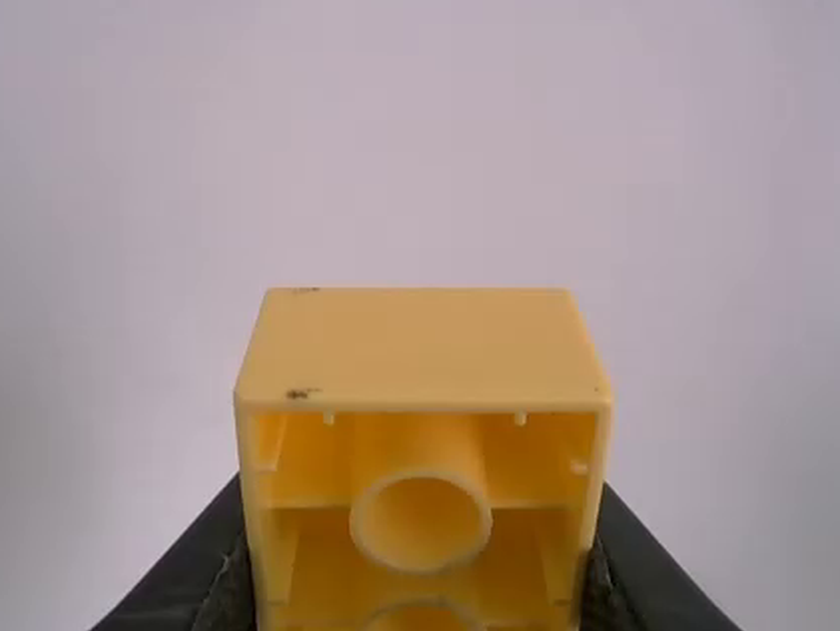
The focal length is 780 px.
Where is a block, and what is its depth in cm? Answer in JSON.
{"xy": [423, 426], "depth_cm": 6.7}
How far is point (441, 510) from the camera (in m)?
0.07
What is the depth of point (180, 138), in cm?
23.7
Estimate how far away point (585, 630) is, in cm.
7.5
